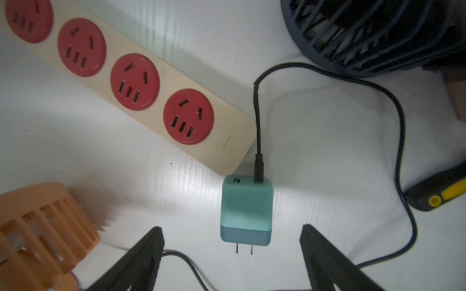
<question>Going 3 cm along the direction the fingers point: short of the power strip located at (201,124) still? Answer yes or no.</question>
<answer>Yes.</answer>
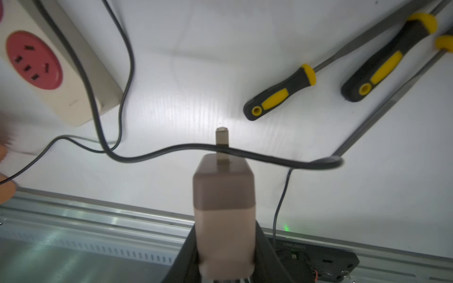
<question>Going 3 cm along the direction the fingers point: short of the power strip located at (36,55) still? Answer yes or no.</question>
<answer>Yes.</answer>
